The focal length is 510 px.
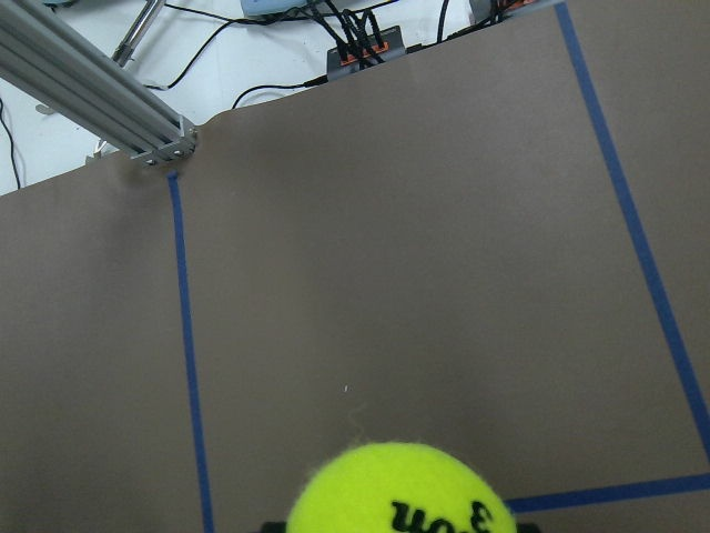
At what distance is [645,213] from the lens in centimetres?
39.2

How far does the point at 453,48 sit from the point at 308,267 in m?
0.24

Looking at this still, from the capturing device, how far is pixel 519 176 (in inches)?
16.81

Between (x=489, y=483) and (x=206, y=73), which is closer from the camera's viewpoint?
(x=489, y=483)

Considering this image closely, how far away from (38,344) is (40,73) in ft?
0.94

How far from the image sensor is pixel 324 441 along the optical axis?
0.42 meters

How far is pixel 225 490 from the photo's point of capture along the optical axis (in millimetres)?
439

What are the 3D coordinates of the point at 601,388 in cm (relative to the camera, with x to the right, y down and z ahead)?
(18.0, 9.0, 37.3)

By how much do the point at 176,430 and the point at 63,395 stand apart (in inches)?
5.46

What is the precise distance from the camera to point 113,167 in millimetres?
560

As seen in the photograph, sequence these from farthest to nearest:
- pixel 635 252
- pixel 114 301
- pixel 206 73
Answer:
pixel 206 73, pixel 114 301, pixel 635 252

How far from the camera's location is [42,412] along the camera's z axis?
51.5 cm

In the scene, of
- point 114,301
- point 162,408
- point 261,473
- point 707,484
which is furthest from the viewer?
point 114,301

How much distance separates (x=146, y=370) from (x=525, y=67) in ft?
1.46

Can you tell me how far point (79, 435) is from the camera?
49.6 cm

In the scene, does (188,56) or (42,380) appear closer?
(42,380)

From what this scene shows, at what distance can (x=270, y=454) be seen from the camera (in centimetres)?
43.5

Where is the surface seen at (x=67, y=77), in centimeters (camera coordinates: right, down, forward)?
(-22.8, -14.9, 40.5)

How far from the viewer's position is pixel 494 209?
0.43 m

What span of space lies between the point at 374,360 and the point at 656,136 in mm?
287

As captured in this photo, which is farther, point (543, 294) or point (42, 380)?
point (42, 380)

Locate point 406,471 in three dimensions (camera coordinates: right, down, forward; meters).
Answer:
(0.014, 0.057, 0.141)

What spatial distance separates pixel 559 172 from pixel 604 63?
4.02 inches
